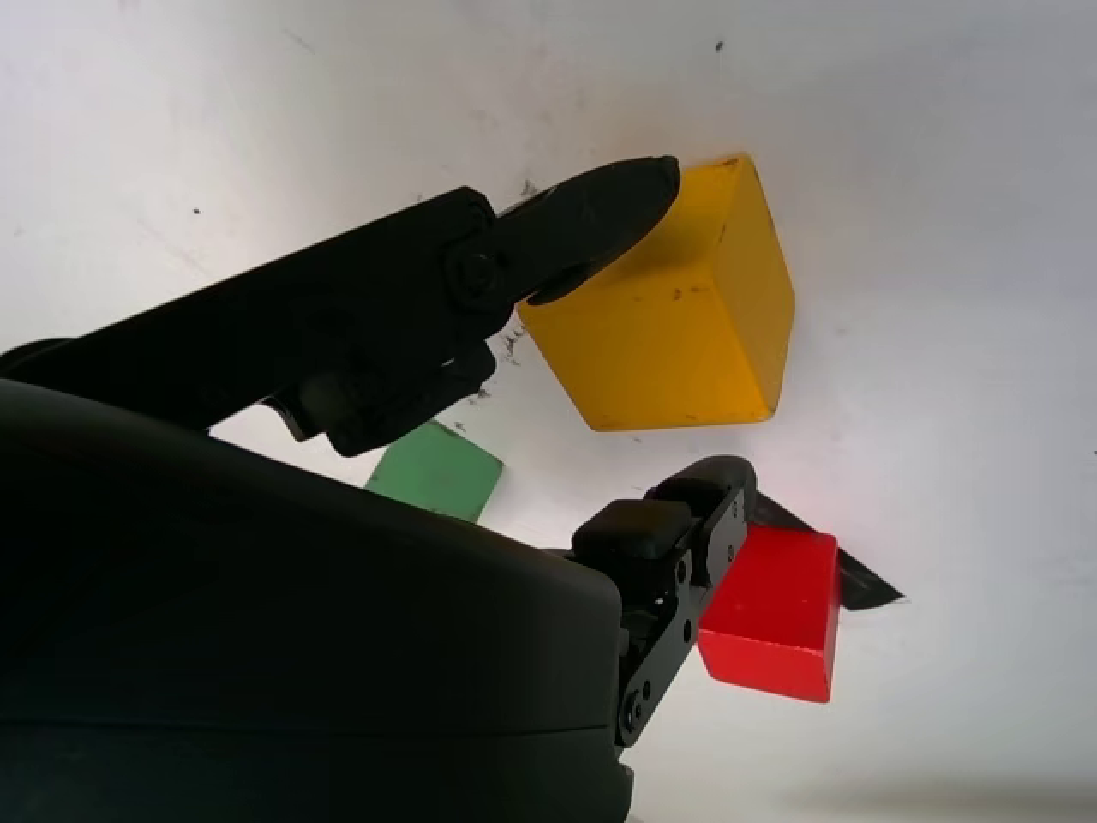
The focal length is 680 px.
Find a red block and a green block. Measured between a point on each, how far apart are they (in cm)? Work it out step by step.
Red block: at (767, 638), depth ≈ 23.6 cm
Green block: at (432, 470), depth ≈ 28.6 cm
Offset across the image ≈ 13.8 cm
Depth offset = 28.6 − 23.6 = 5.0 cm
Straight-line distance = √(offset across the image² + depth offset²) = √(13.8² + 5.0²) = 14.7 cm
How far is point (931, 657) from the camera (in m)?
0.289
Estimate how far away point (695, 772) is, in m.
0.454
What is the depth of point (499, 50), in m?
0.170
